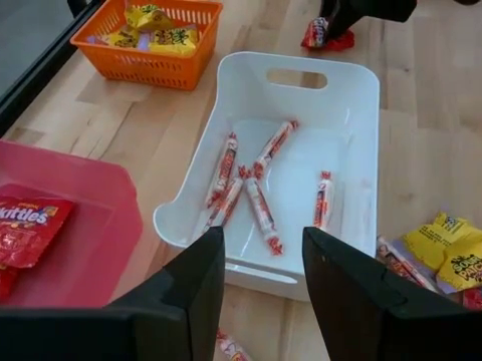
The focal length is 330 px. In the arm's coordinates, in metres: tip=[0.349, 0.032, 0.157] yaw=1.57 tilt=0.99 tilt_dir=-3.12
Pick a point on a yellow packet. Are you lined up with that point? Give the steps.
Yellow packet: pixel (480, 261)
Going straight down, the gripper lands at: (258, 338)
Offset right in the picture ≈ 0.163 m
Offset up in the picture ≈ 0.043 m
Picture right, in the arm's axes = (cos(yaw), sin(yaw)) = (cos(1.57), sin(1.57)) = (0.001, 1.000)
Picture up, in the arm's axes = (-sin(yaw), cos(yaw)) = (-1.000, 0.001)
Move = offset right · picture right + offset up · picture up = 0.163 · (0.001, 1.000) + 0.043 · (-1.000, 0.001) = (-0.043, 0.163) m
Goal = tip + move = (0.349, 0.032) + (-0.043, 0.163) = (0.306, 0.195) m
Distance to move = √((-0.043)² + 0.163²) = 0.169 m
Lined up (within 0.02 m)? 0.169 ≥ 0.02, so no
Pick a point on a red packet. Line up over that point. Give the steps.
Red packet: pixel (7, 235)
Going straight down, the gripper lands at: (258, 338)
Offset right in the picture ≈ -0.212 m
Offset up in the picture ≈ 0.080 m
Picture right, in the arm's axes = (cos(yaw), sin(yaw)) = (cos(1.57), sin(1.57)) = (0.001, 1.000)
Picture up, in the arm's axes = (-sin(yaw), cos(yaw)) = (-1.000, 0.001)
Move = offset right · picture right + offset up · picture up = -0.212 · (0.001, 1.000) + 0.080 · (-1.000, 0.001) = (-0.080, -0.212) m
Goal = tip + move = (0.349, 0.032) + (-0.080, -0.212) = (0.269, -0.180) m
Distance to move = √((-0.080)² + (-0.212)²) = 0.227 m
Lined up before moving (within 0.02 m)? 0.227 ≥ 0.02, so no
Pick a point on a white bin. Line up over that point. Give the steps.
White bin: pixel (330, 144)
Going straight down, the gripper lands at: (258, 338)
Offset right in the picture ≈ 0.081 m
Offset up in the picture ≈ 0.175 m
Picture right, in the arm's axes = (cos(yaw), sin(yaw)) = (cos(1.57), sin(1.57)) = (0.001, 1.000)
Picture up, in the arm's axes = (-sin(yaw), cos(yaw)) = (-1.000, 0.001)
Move = offset right · picture right + offset up · picture up = 0.081 · (0.001, 1.000) + 0.175 · (-1.000, 0.001) = (-0.175, 0.081) m
Goal = tip + move = (0.349, 0.032) + (-0.175, 0.081) = (0.174, 0.113) m
Distance to move = √((-0.175)² + 0.081²) = 0.193 m
Lined up before moving (within 0.02 m)? 0.193 ≥ 0.02, so no
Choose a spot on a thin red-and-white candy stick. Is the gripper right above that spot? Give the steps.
Thin red-and-white candy stick: pixel (288, 126)
Going straight down, the gripper lands at: (258, 338)
Offset right in the picture ≈ 0.040 m
Offset up in the picture ≈ 0.194 m
Picture right, in the arm's axes = (cos(yaw), sin(yaw)) = (cos(1.57), sin(1.57)) = (0.001, 1.000)
Picture up, in the arm's axes = (-sin(yaw), cos(yaw)) = (-1.000, 0.001)
Move = offset right · picture right + offset up · picture up = 0.040 · (0.001, 1.000) + 0.194 · (-1.000, 0.001) = (-0.194, 0.040) m
Goal = tip + move = (0.349, 0.032) + (-0.194, 0.040) = (0.155, 0.072) m
Distance to move = √((-0.194)² + 0.040²) = 0.198 m
Lined up (within 0.02 m)? 0.198 ≥ 0.02, so no
